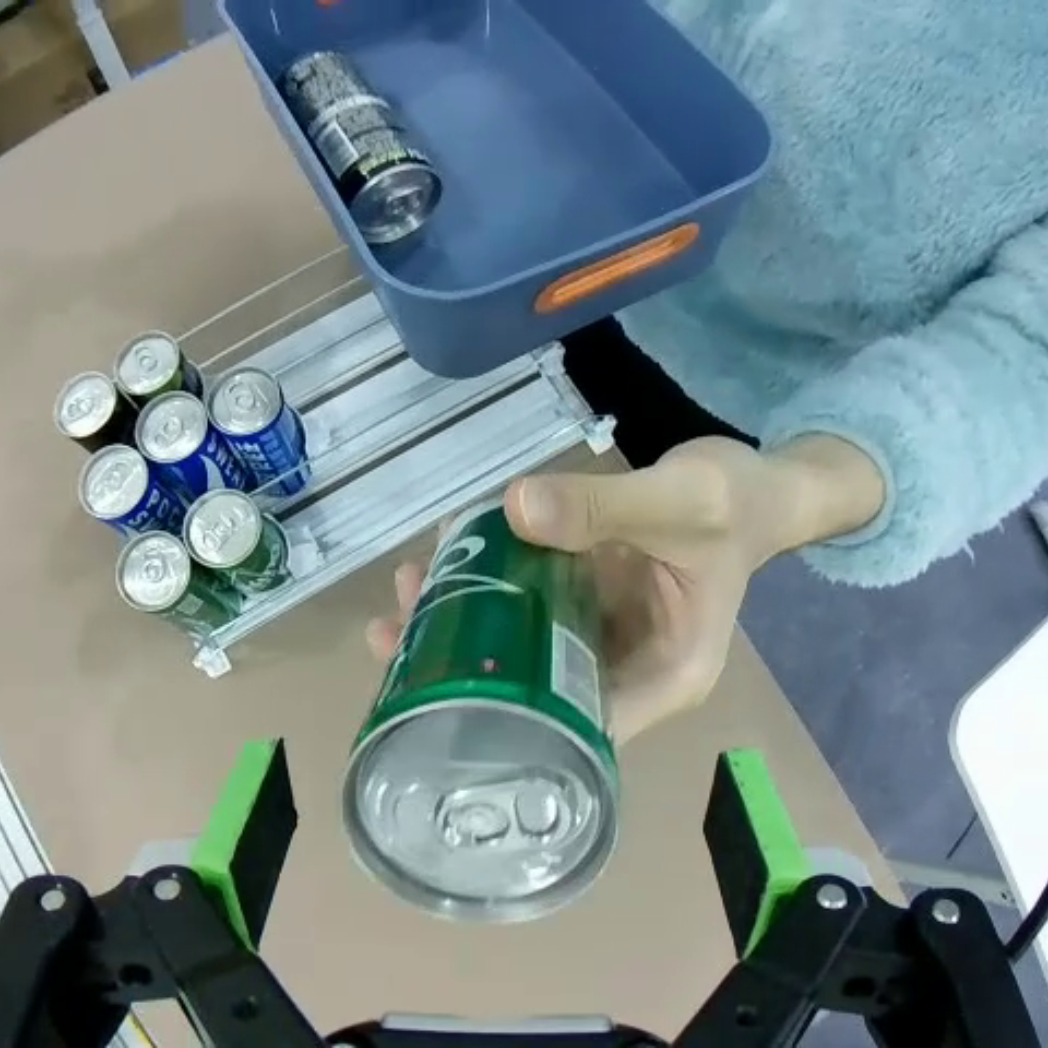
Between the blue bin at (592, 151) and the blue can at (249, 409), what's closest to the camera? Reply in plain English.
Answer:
Between the blue bin at (592, 151) and the blue can at (249, 409), the one more in the foreground is the blue bin.
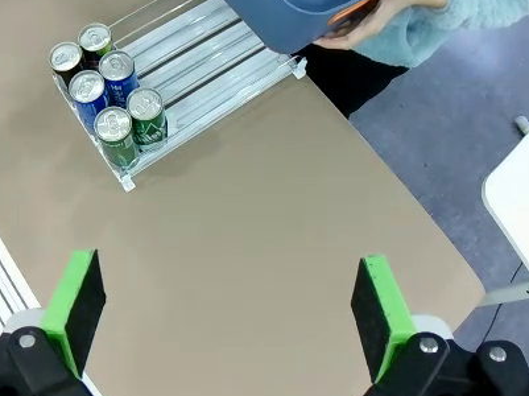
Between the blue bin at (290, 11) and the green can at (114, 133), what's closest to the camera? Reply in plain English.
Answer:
Between the blue bin at (290, 11) and the green can at (114, 133), the one more in the foreground is the blue bin.
